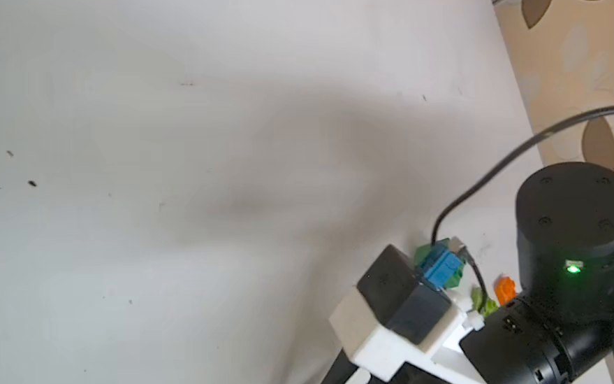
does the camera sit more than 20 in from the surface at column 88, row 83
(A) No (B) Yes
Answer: A
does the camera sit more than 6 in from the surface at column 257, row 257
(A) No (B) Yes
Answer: B
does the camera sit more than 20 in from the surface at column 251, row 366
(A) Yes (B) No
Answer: B
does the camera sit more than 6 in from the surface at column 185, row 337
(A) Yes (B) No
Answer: A
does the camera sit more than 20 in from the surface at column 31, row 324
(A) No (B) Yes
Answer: A
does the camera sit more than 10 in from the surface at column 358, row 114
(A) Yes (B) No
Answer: A
